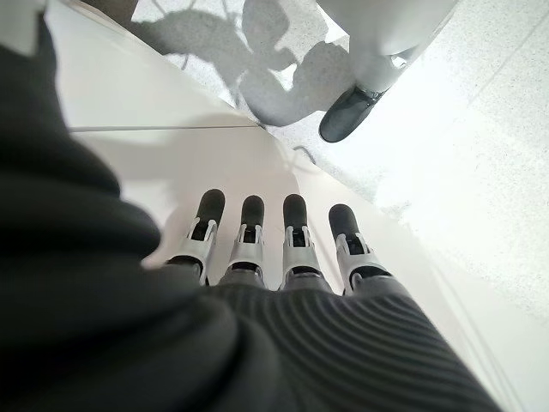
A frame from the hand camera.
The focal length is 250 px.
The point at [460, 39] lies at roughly 18.8 inches from the camera.
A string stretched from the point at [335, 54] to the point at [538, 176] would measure 18.7 inches.
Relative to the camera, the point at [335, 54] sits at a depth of 20.1 inches.
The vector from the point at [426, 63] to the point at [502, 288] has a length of 20.7 inches.
